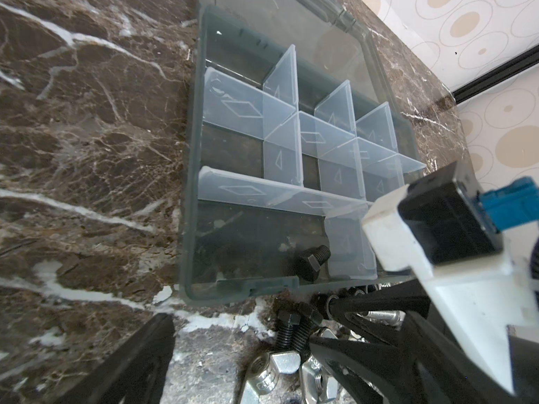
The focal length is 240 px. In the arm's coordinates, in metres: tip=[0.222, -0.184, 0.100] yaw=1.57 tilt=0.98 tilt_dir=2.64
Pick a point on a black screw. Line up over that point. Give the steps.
Black screw: at (312, 317)
Spot straight below the gripper: (203, 312)
Gap right in the image ≈ 0.081 m
Gap up in the image ≈ -0.007 m
Image right, in the arm's axes = (cos(yaw), sin(yaw)) = (cos(1.57), sin(1.57)) = (0.001, 1.000)
Image up, in the arm's axes = (-sin(yaw), cos(yaw)) = (-1.000, 0.001)
Move = gap right × image right + gap up × image up = 0.081 × (0.001, 1.000) + (-0.007) × (-1.000, 0.001) = (0.007, 0.081) m
Target = tip + move = (0.222, -0.184) + (0.007, 0.081) = (0.229, -0.103) m
Distance to move = √(0.007² + 0.081²) = 0.081 m
Lined up before moving (within 0.02 m)? 0.081 ≥ 0.02, so no
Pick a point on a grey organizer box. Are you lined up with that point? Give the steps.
Grey organizer box: at (256, 111)
Spot straight below the gripper: (203, 312)
Gap right in the image ≈ 0.013 m
Gap up in the image ≈ 0.140 m
Image right, in the arm's axes = (cos(yaw), sin(yaw)) = (cos(1.57), sin(1.57)) = (0.001, 1.000)
Image up, in the arm's axes = (-sin(yaw), cos(yaw)) = (-1.000, 0.001)
Move = gap right × image right + gap up × image up = 0.013 × (0.001, 1.000) + 0.140 × (-1.000, 0.001) = (-0.140, 0.013) m
Target = tip + move = (0.222, -0.184) + (-0.140, 0.013) = (0.082, -0.171) m
Distance to move = √((-0.140)² + 0.013²) = 0.141 m
Lined up (within 0.02 m)? 0.141 ≥ 0.02, so no
